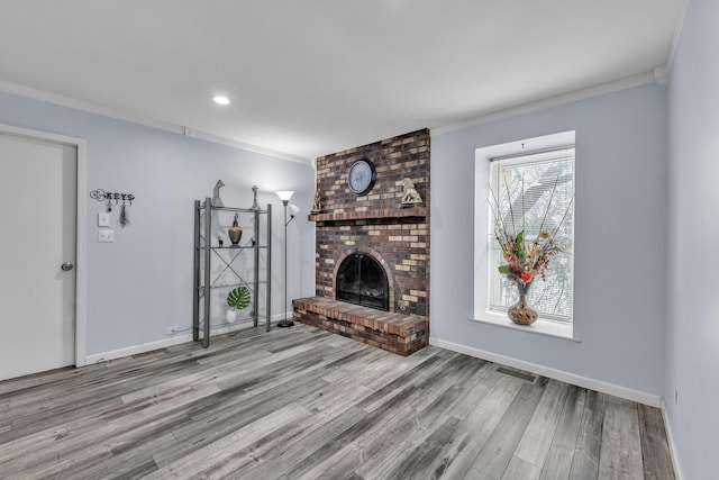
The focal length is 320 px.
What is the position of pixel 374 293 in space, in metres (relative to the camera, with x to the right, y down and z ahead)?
(0.19, 0.67, 3.96)

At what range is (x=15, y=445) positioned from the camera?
1.81 m

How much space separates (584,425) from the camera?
2031mm

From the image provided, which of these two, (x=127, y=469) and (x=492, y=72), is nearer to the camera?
(x=127, y=469)

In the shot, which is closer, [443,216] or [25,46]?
[25,46]

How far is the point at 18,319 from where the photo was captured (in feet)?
8.66

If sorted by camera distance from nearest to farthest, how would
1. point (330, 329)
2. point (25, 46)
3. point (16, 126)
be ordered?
point (25, 46) < point (16, 126) < point (330, 329)

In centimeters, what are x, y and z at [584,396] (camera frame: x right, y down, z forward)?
(169, 117, 239)

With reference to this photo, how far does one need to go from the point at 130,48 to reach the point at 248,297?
2743mm

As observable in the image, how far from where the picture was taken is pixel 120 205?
306cm

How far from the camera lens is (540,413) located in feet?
7.13

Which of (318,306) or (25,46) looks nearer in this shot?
(25,46)

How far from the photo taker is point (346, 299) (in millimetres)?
4316

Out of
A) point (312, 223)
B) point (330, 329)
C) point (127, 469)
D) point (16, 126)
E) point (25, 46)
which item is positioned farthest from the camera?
point (312, 223)

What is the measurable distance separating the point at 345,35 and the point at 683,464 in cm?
281

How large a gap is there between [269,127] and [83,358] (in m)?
2.78

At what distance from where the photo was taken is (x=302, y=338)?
12.0 feet

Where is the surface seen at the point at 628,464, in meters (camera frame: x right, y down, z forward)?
(1.42, 1.19, 1.69)

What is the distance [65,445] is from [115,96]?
2576 millimetres

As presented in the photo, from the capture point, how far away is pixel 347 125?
11.0 ft

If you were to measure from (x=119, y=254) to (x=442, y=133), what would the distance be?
11.3ft

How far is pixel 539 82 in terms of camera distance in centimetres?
242

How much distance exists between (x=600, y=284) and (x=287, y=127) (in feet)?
10.5
